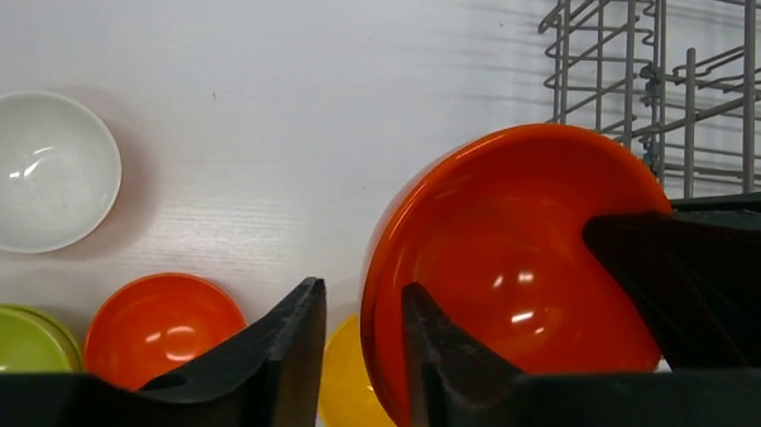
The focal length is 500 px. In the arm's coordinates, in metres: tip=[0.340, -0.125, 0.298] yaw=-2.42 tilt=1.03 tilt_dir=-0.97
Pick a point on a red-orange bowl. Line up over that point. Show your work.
Red-orange bowl: at (166, 317)
Where the gripper would land: (364, 287)
Gap right in the picture ≈ -0.113 m
Gap up in the picture ≈ -0.016 m
Picture right, in the arm's axes = (cos(yaw), sin(yaw)) = (cos(-2.42), sin(-2.42)) = (-0.751, -0.661)
Picture up, in the arm's axes = (-sin(yaw), cos(yaw)) = (0.661, -0.751)
Move = gap right * picture right + gap up * picture up = -0.113 * (-0.751, -0.661) + (-0.016) * (0.661, -0.751) = (0.074, 0.087) m
New position = tip + move = (0.340, -0.125) + (0.074, 0.087) = (0.414, -0.038) m
Length of the move = sqrt(0.074^2 + 0.087^2) = 0.114 m
Lined up to begin with (within 0.02 m)? 0.114 >= 0.02, so no
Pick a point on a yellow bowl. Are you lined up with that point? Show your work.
Yellow bowl: at (357, 421)
Where the gripper would land: (364, 287)
Gap right in the picture ≈ 0.033 m
Gap up in the picture ≈ -0.101 m
Picture right, in the arm's axes = (cos(yaw), sin(yaw)) = (cos(-2.42), sin(-2.42)) = (-0.751, -0.661)
Picture up, in the arm's axes = (-sin(yaw), cos(yaw)) = (0.661, -0.751)
Move = gap right * picture right + gap up * picture up = 0.033 * (-0.751, -0.661) + (-0.101) * (0.661, -0.751) = (-0.092, 0.054) m
New position = tip + move = (0.340, -0.125) + (-0.092, 0.054) = (0.248, -0.071) m
Length of the move = sqrt((-0.092)^2 + 0.054^2) = 0.107 m
Lined up (within 0.02 m)? 0.107 >= 0.02, so no
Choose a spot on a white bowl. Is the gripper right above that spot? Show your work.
White bowl: at (47, 156)
Where the gripper would land: (364, 287)
Gap right in the picture ≈ -0.210 m
Gap up in the picture ≈ 0.109 m
Picture right, in the arm's axes = (cos(yaw), sin(yaw)) = (cos(-2.42), sin(-2.42)) = (-0.751, -0.661)
Picture up, in the arm's axes = (-sin(yaw), cos(yaw)) = (0.661, -0.751)
Move = gap right * picture right + gap up * picture up = -0.210 * (-0.751, -0.661) + 0.109 * (0.661, -0.751) = (0.230, 0.057) m
New position = tip + move = (0.340, -0.125) + (0.230, 0.057) = (0.570, -0.068) m
Length of the move = sqrt(0.230^2 + 0.057^2) = 0.237 m
Lined up (within 0.02 m)? 0.237 >= 0.02, so no
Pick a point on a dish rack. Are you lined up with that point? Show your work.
Dish rack: at (665, 23)
Where the gripper would land: (364, 287)
Gap right in the picture ≈ 0.307 m
Gap up in the picture ≈ 0.240 m
Picture right, in the arm's axes = (cos(yaw), sin(yaw)) = (cos(-2.42), sin(-2.42)) = (-0.751, -0.661)
Picture up, in the arm's axes = (-sin(yaw), cos(yaw)) = (0.661, -0.751)
Move = gap right * picture right + gap up * picture up = 0.307 * (-0.751, -0.661) + 0.240 * (0.661, -0.751) = (-0.072, -0.383) m
New position = tip + move = (0.340, -0.125) + (-0.072, -0.383) = (0.268, -0.508) m
Length of the move = sqrt((-0.072)^2 + (-0.383)^2) = 0.390 m
Lined up (within 0.02 m)? 0.390 >= 0.02, so no
